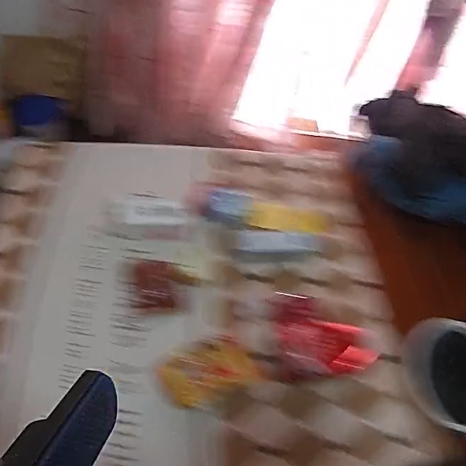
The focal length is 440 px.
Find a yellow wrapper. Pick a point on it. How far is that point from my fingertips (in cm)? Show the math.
Where the fingertips would meet: pixel (290, 364), depth ~ 13.1 cm
Yellow wrapper: pixel (208, 369), depth ~ 49.6 cm
Forward = object depth - fingertip depth = 49.6 - 13.1 = 36.5 cm
Right of the fingertips ~ -9.7 cm
Down from the fingertips ~ 10.5 cm
Straight-line distance = sqrt(forward**2 + right**2 + down**2) = sqrt(36.5**2 + (-9.7)**2 + 10.5**2) = 39.2 cm
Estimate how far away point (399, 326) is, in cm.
117.3
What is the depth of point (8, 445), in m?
0.38
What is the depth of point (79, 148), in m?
0.68
